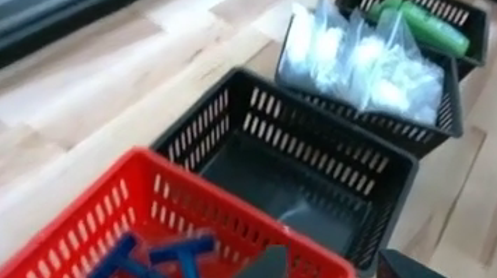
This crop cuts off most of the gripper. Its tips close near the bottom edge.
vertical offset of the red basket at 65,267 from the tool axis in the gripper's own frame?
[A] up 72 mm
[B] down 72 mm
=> B
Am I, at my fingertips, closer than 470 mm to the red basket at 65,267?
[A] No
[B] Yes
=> B
